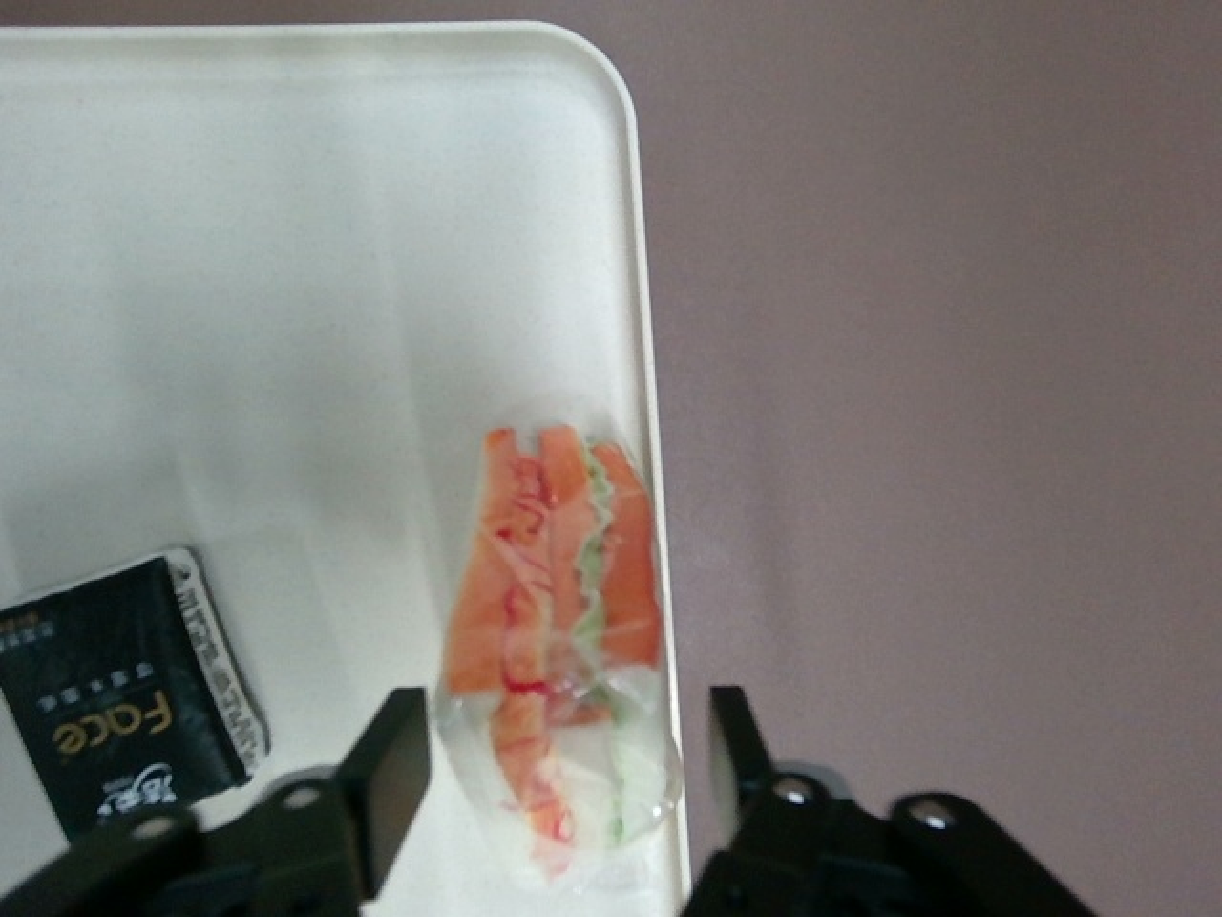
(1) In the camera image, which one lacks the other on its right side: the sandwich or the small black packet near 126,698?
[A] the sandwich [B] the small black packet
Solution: A
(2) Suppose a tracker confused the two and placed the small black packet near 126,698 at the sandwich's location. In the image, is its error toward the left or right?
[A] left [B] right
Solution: B
